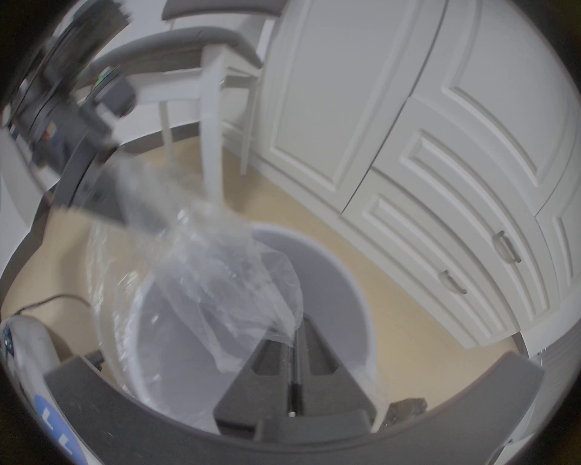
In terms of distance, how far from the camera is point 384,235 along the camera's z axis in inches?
16.43

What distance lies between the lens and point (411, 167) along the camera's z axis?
11.14 inches

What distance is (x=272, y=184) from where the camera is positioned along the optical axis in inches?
25.34

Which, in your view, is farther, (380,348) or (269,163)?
(269,163)

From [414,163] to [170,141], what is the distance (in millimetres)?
822

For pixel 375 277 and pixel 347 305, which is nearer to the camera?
pixel 347 305

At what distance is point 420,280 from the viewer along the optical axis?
1.274 feet

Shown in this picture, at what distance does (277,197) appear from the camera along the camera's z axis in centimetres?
60.0

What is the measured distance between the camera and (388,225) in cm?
39.7

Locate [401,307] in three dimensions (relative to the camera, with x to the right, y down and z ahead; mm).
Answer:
(361, 239, 414)

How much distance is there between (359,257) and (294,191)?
0.337m

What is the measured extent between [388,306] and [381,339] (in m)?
0.107

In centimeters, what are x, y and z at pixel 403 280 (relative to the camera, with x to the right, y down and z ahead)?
(37.7, 15.8, 44.4)

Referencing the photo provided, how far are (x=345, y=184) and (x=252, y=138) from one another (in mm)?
431

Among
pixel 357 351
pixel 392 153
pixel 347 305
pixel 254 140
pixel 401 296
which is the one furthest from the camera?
pixel 254 140

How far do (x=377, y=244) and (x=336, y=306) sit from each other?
358mm

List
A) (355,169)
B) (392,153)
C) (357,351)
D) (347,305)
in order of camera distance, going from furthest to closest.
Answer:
(355,169)
(392,153)
(347,305)
(357,351)

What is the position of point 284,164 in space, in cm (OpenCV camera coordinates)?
(-2.0, -25.0, 54.7)

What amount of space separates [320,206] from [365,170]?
20.7 cm

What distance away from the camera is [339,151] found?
391mm

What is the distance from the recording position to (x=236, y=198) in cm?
54.5

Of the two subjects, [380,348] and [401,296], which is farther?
[401,296]
